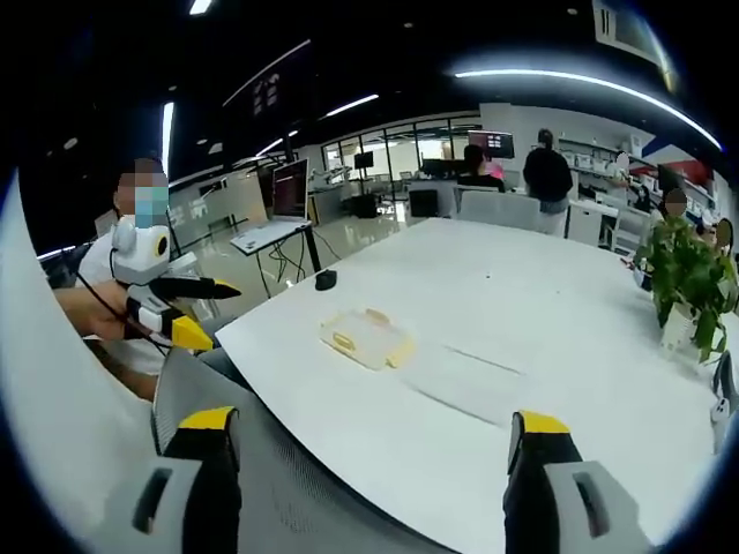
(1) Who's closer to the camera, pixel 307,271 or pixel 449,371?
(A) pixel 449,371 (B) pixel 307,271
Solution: A
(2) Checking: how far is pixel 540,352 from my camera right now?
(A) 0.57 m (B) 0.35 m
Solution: B
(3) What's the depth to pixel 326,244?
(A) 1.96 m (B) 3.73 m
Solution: B
